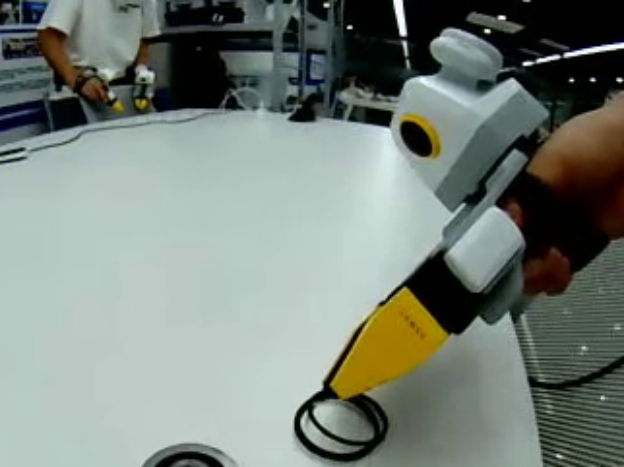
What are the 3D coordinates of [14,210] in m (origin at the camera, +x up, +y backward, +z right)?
(0.047, -0.438, -0.386)

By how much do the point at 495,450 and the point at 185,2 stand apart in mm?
2861

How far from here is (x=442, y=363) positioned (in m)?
0.26

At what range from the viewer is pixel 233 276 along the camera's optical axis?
0.33 m

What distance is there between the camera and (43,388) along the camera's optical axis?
17.6 centimetres

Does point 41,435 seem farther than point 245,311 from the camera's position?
No

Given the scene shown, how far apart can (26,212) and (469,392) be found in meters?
0.52

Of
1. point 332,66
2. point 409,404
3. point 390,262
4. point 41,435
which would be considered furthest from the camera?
point 332,66

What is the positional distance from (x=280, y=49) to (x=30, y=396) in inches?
95.53

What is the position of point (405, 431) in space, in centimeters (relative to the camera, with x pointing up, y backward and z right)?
(-10.1, -19.7, 5.5)

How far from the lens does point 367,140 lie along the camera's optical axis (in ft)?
4.09

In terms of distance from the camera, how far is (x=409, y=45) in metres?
5.16

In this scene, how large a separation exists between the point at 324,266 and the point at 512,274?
216 millimetres

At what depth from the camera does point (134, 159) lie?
727 mm

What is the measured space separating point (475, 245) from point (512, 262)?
1.9 cm

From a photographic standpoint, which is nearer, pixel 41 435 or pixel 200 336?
pixel 41 435

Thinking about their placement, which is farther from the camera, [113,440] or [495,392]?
[495,392]

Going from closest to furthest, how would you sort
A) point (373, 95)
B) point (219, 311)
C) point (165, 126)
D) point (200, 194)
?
point (219, 311) → point (200, 194) → point (165, 126) → point (373, 95)

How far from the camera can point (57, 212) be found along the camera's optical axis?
435 mm

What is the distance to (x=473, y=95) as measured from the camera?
7.83 inches

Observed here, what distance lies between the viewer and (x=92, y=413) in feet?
0.56

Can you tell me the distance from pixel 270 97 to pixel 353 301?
2.42 metres

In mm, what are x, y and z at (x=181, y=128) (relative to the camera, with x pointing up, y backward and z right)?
(324, -1159, -375)
